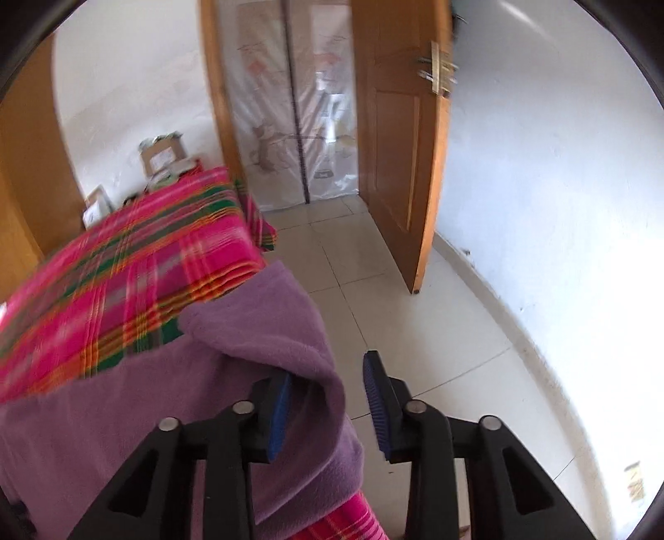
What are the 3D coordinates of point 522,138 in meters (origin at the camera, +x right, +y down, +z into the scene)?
(0.660, -0.526, 0.560)

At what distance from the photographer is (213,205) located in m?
0.322

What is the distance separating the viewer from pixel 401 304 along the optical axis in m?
1.079

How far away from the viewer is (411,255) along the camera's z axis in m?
1.036

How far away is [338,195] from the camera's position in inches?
71.47

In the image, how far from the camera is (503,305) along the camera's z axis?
2.980ft

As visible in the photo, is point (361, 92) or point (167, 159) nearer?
point (167, 159)

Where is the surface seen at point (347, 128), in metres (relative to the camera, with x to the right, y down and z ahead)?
(0.120, -1.105, 1.475)

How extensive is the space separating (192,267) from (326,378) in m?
0.191

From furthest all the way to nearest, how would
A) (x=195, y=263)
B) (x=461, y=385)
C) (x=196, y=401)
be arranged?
(x=461, y=385) > (x=195, y=263) > (x=196, y=401)

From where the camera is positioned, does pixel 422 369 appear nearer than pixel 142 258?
No

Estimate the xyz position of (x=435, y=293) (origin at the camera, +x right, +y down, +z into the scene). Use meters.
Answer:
(0.484, 0.008, 1.097)

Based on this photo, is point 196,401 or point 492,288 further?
point 492,288

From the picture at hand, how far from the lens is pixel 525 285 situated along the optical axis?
76.8cm

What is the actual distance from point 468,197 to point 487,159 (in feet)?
0.747

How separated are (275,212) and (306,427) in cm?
180.4

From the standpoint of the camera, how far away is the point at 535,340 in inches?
29.05

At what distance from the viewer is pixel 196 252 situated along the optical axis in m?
0.240

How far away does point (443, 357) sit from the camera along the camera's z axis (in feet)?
2.881

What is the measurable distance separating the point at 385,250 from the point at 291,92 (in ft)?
3.765

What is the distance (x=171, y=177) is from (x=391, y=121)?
1017 millimetres

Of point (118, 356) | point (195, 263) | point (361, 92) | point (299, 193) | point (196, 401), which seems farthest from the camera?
point (299, 193)

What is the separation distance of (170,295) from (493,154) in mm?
1084
